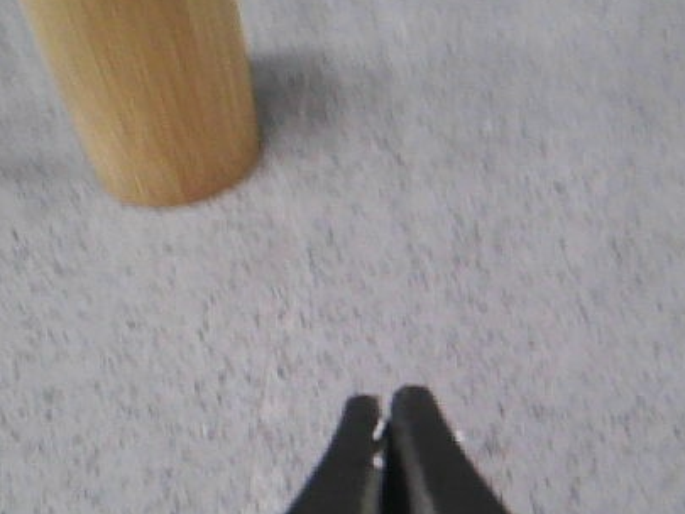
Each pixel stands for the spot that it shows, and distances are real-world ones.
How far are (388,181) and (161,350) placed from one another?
0.416ft

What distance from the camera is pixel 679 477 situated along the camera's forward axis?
27.8 cm

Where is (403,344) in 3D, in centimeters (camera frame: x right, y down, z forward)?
(2.4, 3.4, 32.1)

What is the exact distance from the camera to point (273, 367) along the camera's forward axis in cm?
31.8

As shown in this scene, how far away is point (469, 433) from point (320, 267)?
0.315 feet

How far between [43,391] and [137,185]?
96mm

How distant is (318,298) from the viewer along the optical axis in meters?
0.339

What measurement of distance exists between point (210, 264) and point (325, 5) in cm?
20.3

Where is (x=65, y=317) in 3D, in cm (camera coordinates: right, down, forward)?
(-11.0, 2.4, 34.1)

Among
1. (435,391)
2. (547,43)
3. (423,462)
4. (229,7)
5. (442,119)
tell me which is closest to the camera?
(423,462)

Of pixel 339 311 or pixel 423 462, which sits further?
pixel 339 311

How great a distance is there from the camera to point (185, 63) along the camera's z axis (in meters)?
0.324

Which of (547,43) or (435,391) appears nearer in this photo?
(435,391)

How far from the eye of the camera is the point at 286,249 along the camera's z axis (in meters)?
0.357

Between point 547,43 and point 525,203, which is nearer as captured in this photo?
point 525,203

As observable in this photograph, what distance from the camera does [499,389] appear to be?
30.4 cm

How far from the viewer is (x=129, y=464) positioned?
29.6cm

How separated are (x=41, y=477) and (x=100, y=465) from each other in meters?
0.020

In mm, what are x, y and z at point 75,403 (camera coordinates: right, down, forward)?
(-97, 53, 314)

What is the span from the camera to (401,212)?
14.46 inches

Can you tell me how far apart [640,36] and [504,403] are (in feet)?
0.815

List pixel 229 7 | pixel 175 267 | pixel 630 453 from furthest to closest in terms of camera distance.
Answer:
pixel 175 267, pixel 229 7, pixel 630 453

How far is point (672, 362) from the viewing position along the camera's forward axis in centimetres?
30.7
